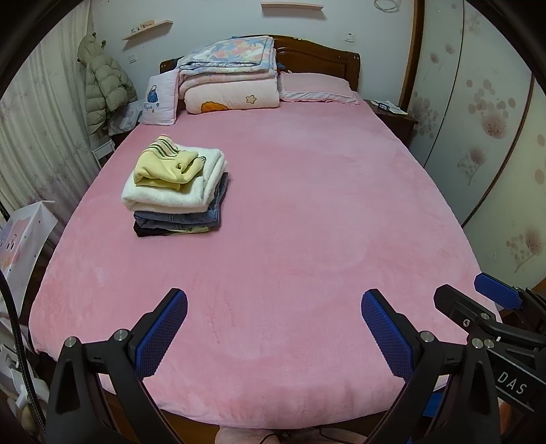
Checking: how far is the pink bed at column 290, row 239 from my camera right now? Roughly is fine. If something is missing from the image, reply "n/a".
around 59 centimetres

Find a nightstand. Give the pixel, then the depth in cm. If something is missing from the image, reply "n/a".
column 391, row 117, 141 centimetres

